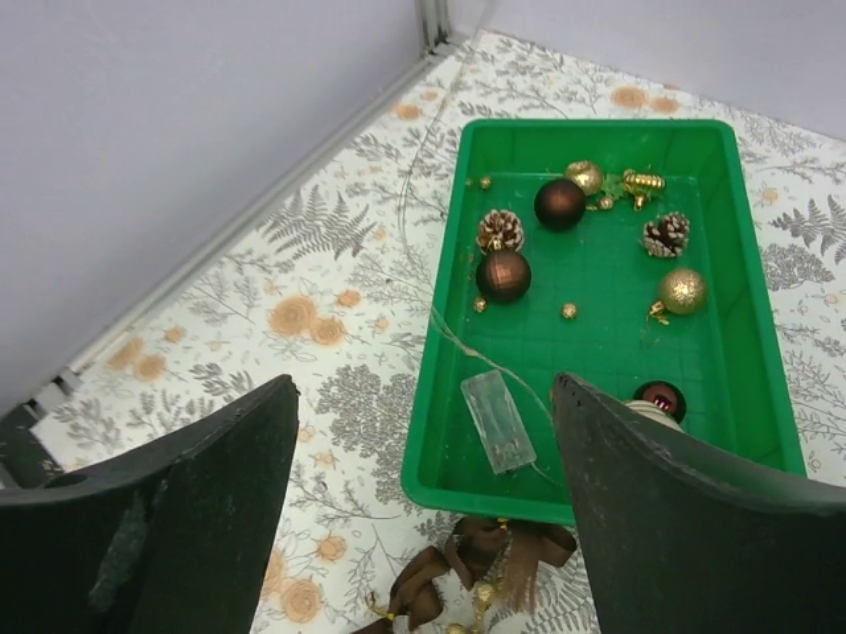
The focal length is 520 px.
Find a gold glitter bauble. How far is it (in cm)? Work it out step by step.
Pixel: (682, 291)
Edges: (682, 268), (682, 315)
Apparent size = 315 − 268 = 47 px
Actual size ≈ 3.8 cm
Depth = focal length × actual size / apparent size = 520 × 3.8 / 47 = 42.0 cm
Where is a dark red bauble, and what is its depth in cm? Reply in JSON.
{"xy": [660, 396], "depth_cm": 37.2}
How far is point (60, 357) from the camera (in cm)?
52.8
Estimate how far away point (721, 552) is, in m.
0.064
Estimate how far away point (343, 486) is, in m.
0.403
